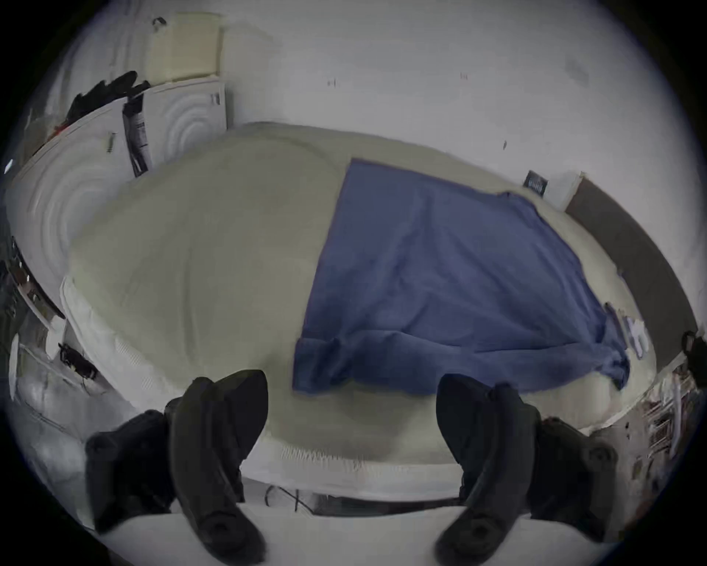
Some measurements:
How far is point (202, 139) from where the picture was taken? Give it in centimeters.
69 centimeters or so.
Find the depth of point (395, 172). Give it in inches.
Somewhere near 16 inches.
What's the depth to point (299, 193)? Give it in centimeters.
About 29 centimeters from the camera.
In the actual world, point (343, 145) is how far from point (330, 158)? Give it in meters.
Straight line: 0.15 meters.
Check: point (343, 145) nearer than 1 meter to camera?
yes
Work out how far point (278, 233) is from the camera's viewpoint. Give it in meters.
Depth: 0.23 meters.
